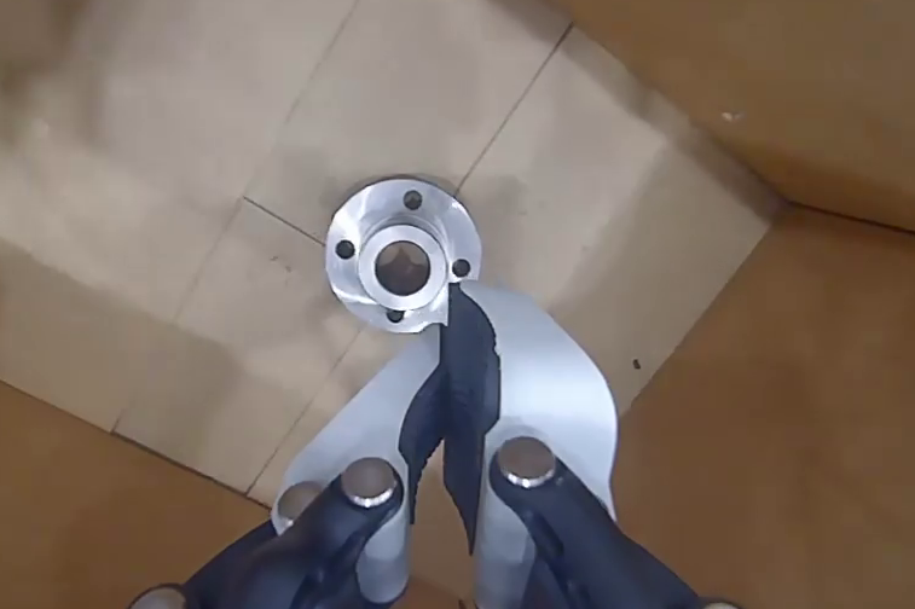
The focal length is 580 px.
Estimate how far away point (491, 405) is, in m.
0.10
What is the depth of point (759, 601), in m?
0.15
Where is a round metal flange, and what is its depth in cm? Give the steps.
Pixel: (404, 237)
Endpoints: (354, 312), (448, 192)
Size in the image = √((448 − 354)² + (312 − 192)²) = 152 px
Real size ≈ 5.4 cm
Depth = focal length × real size / size in the image = 580 × 5.4 / 152 = 20.6 cm
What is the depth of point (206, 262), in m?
0.20
